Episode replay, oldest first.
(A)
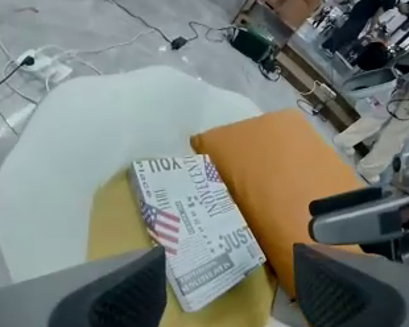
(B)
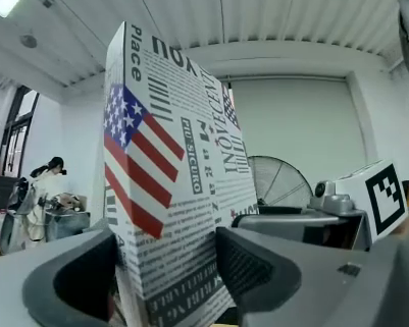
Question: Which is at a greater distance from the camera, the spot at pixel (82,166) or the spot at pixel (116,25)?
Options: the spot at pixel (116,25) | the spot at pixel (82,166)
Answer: the spot at pixel (82,166)

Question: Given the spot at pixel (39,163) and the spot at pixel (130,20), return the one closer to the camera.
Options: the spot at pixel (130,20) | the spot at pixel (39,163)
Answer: the spot at pixel (130,20)

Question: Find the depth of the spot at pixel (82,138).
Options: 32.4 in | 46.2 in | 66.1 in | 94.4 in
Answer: 66.1 in

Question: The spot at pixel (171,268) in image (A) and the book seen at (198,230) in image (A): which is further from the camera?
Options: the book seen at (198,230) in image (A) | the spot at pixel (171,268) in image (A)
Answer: the book seen at (198,230) in image (A)

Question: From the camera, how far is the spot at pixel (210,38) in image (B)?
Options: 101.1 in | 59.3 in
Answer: 59.3 in

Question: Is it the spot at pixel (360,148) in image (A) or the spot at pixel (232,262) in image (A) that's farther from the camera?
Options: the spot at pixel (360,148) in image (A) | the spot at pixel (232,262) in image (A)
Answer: the spot at pixel (360,148) in image (A)

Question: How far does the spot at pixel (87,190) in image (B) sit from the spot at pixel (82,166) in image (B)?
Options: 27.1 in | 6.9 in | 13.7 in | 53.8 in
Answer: 13.7 in

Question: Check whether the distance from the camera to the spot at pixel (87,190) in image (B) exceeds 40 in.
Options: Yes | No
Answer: Yes

